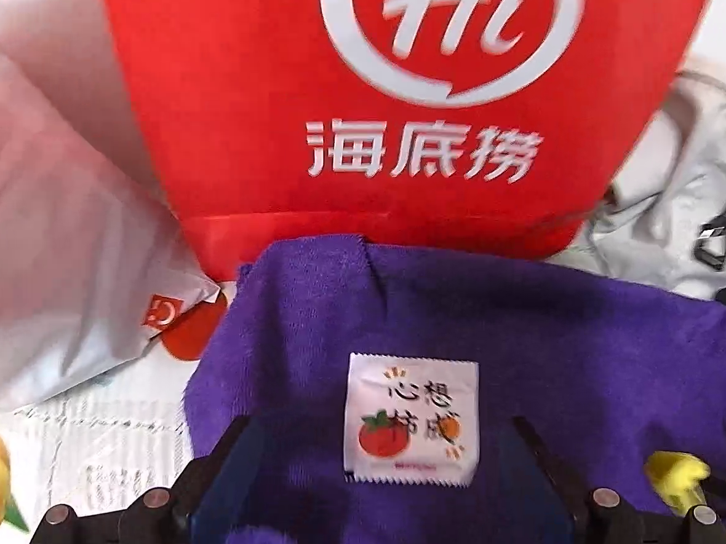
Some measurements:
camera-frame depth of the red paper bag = 10.2 centimetres
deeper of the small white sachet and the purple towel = The purple towel
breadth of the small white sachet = 6.4 centimetres
